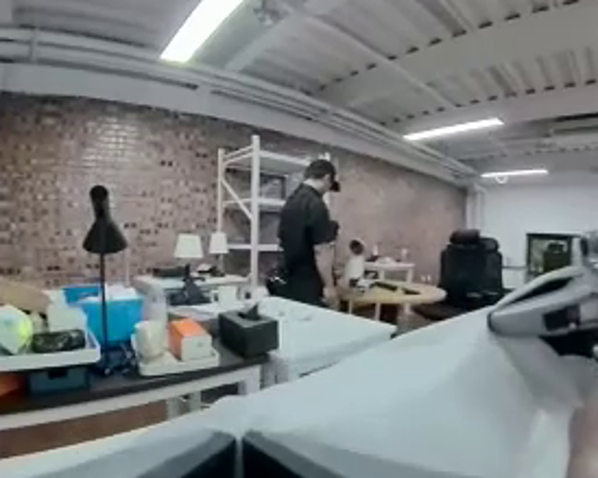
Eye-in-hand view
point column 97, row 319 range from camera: 916 mm
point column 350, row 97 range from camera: 3789 mm
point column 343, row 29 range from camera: 2837 mm
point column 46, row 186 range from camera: 2214 mm
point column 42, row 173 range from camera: 2189 mm
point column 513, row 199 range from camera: 5887 mm
